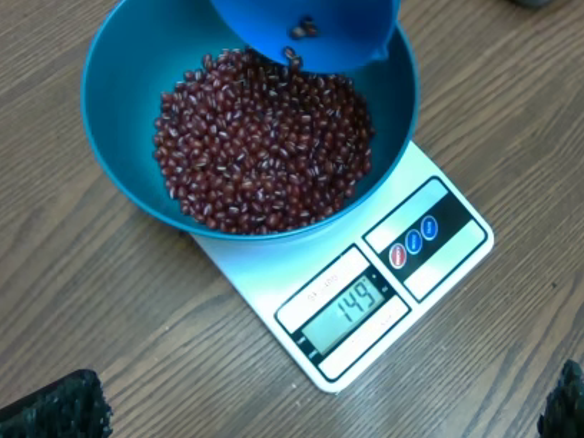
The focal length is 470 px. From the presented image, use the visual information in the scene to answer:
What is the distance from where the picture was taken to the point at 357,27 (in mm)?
225

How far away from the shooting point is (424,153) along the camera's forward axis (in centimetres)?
31.0

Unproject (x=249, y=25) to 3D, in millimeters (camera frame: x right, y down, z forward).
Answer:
(-21, -97, 238)

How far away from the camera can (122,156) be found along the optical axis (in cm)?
25.3

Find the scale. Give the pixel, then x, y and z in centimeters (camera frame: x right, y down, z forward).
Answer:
[367,284], at (4.7, 4.1, 28.6)

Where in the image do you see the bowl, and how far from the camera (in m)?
(109, 103), 0.255 m

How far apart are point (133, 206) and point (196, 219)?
0.264 feet

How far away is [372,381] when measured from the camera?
28.4 centimetres

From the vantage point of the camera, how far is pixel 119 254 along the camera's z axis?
0.316m

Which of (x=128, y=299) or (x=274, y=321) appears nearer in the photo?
(x=274, y=321)

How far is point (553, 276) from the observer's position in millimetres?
302

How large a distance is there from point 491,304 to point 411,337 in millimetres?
59

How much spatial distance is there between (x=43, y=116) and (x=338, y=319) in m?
0.256

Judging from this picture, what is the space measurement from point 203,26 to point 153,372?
21.4 cm

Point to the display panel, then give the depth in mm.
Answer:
(347, 311), 282 mm

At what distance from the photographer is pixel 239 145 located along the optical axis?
11.02 inches

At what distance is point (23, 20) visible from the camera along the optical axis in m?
0.379

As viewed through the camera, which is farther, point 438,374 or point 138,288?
point 138,288

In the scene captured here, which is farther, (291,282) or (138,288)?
(138,288)

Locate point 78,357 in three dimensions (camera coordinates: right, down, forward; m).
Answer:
(-0.131, 0.085, 0.296)

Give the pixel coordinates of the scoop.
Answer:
(302, 16)
